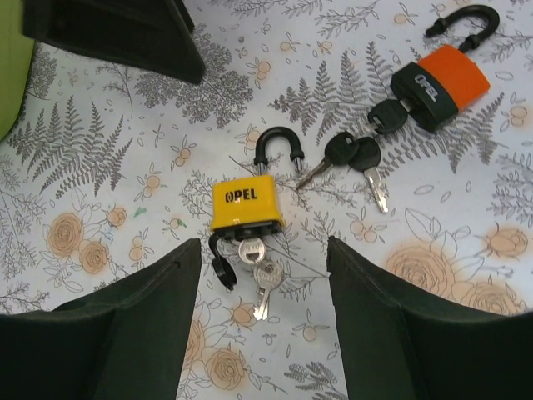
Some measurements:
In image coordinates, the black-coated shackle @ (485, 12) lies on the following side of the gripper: right.
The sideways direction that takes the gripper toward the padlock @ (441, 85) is right.
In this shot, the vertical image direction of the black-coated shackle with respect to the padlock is up.
